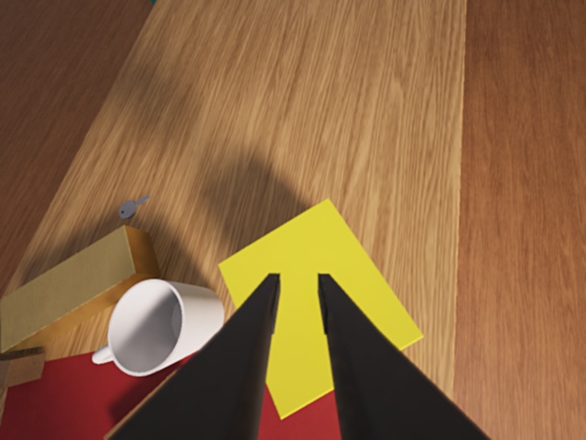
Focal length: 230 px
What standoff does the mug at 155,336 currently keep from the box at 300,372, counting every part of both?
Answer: 4.8 cm.
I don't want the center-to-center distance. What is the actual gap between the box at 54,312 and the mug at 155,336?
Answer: 3.7 cm.
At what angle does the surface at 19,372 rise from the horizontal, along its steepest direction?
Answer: 90°.
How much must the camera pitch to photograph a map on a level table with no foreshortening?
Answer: 21°.
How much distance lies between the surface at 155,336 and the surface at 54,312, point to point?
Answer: 12.5 cm.
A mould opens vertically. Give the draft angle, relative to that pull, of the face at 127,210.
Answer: 89°.
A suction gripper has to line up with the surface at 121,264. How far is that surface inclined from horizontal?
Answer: 0°.
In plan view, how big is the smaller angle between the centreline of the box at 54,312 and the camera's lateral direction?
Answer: 28°.
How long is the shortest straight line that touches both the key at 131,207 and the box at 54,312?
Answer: 3.7 cm.
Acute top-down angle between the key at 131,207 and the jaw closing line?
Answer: 38°.
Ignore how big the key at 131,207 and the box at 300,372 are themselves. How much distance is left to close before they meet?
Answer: 19.6 cm.
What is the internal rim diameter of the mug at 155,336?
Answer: 6.7 cm.
